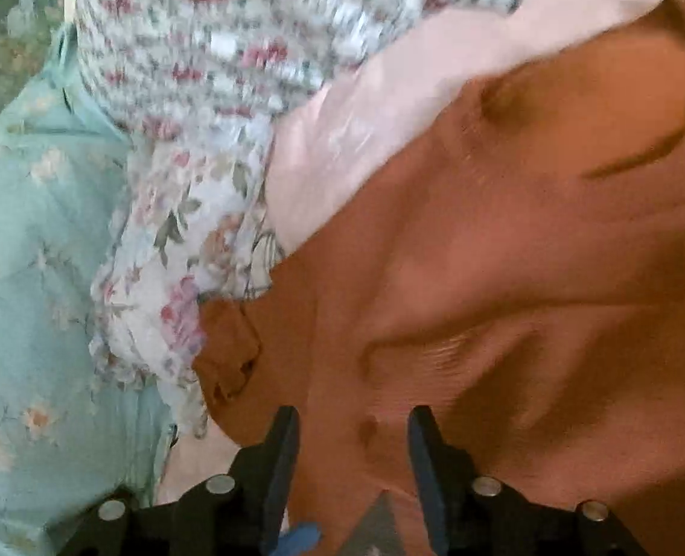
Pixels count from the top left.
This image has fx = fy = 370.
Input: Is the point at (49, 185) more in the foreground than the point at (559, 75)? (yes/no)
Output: No
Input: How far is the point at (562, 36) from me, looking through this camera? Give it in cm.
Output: Approximately 15.9 cm
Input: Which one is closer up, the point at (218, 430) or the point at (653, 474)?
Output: The point at (653, 474)
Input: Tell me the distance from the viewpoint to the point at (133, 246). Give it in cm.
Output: Approximately 49.4 cm
